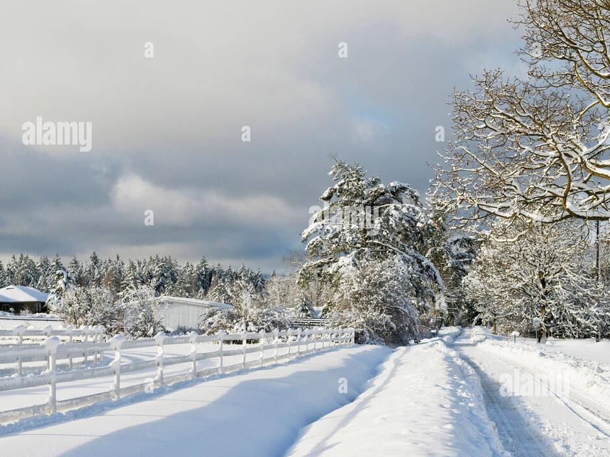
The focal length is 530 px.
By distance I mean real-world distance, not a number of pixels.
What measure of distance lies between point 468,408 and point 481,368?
383 inches

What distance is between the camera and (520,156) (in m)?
13.2

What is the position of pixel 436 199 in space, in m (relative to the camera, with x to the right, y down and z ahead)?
(3.32, -0.74, 13.16)

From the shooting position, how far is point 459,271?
192ft

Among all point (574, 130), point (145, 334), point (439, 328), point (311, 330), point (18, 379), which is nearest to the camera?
point (18, 379)

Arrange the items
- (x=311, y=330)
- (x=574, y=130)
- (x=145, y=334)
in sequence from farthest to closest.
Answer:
(x=145, y=334) > (x=311, y=330) > (x=574, y=130)

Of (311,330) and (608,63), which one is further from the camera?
(311,330)

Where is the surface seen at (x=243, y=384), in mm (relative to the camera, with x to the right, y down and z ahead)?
(-1211, 3128, 10610)

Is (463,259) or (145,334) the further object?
(463,259)

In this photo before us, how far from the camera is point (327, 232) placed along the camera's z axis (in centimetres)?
3931

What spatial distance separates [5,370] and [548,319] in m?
41.0

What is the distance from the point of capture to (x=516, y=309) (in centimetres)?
4244

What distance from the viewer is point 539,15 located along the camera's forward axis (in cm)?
1295

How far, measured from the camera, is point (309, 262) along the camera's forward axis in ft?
133

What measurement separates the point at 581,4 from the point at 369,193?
91.0ft

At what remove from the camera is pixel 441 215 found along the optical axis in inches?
509

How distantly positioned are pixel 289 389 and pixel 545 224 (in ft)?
25.2

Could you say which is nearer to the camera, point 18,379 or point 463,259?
point 18,379

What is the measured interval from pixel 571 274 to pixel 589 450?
3731 centimetres

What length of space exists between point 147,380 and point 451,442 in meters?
7.42

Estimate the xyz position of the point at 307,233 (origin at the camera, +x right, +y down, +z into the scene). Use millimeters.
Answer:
(210, 431, 39448)

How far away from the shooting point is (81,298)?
120ft

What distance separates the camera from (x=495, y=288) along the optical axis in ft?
143
